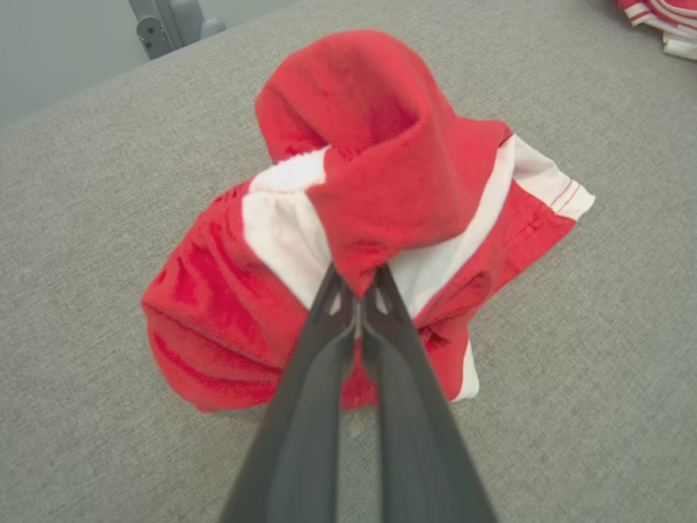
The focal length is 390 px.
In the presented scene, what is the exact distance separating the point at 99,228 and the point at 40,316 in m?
0.051

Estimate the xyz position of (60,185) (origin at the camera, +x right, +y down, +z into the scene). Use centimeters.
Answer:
(-16.2, -4.3, 21.3)

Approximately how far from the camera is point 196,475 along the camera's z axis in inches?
6.41

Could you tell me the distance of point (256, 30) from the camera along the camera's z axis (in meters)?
0.270

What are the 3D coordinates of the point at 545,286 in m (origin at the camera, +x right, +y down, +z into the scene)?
(0.105, 0.013, 0.206)

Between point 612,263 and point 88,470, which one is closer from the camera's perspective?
point 88,470

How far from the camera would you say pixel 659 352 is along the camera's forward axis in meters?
0.199

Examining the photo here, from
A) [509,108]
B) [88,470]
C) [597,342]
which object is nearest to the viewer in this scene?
[88,470]

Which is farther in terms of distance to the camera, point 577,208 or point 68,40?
point 68,40

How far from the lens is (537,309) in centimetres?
20.1

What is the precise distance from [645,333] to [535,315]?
0.200 feet

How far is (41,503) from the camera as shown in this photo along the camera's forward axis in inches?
6.08

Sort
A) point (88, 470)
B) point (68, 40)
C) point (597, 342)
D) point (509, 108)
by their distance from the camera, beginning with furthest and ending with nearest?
1. point (68, 40)
2. point (509, 108)
3. point (597, 342)
4. point (88, 470)

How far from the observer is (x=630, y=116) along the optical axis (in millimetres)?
259

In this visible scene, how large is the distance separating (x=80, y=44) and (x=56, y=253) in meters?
0.412

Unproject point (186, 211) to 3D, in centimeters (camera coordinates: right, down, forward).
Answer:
(-8.7, -2.7, 20.8)

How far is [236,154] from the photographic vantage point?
22.4 centimetres

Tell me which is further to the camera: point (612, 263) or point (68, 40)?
point (68, 40)

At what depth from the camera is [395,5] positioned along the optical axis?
295 mm

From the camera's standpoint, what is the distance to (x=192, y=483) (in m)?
0.162

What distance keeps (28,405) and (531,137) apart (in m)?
0.307

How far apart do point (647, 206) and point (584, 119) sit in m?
0.070

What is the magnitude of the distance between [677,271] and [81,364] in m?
0.315
